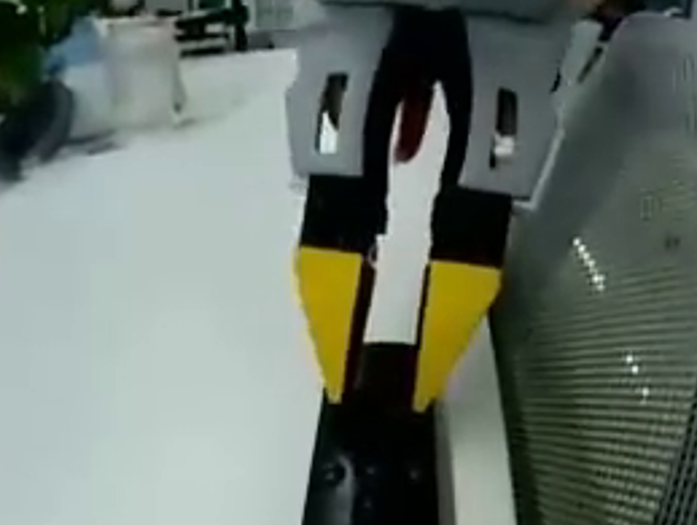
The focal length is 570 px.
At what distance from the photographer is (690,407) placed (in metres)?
0.158

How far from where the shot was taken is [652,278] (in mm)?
194

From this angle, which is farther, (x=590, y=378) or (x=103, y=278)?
(x=103, y=278)

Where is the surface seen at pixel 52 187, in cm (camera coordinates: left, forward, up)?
(27.4, 48.4, 8.4)

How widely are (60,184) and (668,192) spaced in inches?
19.29

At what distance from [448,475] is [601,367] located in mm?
78

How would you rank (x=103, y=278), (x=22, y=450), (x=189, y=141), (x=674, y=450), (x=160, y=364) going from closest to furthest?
1. (x=674, y=450)
2. (x=22, y=450)
3. (x=160, y=364)
4. (x=103, y=278)
5. (x=189, y=141)

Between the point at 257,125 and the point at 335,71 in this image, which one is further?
the point at 257,125

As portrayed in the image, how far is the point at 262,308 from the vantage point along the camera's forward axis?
266 mm

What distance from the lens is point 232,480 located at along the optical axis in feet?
0.561

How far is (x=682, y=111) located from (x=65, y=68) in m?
0.621

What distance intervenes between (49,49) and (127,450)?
57.2cm

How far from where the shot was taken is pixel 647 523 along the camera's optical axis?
15.3 centimetres

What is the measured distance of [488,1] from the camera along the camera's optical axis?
0.156m

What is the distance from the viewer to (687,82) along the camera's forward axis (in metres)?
0.201

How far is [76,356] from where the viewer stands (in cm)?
23.7

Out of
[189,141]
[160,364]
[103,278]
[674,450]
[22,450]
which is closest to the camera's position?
[674,450]

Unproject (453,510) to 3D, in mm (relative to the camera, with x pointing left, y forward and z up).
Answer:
(-31, 156, -73)

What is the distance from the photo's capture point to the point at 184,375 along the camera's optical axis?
0.727 feet

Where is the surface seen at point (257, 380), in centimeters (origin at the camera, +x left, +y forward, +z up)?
(3.6, 21.7, -4.6)

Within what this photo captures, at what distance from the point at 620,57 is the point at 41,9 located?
0.583 m

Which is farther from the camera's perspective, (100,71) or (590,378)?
(100,71)

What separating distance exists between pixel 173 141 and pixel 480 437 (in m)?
0.500
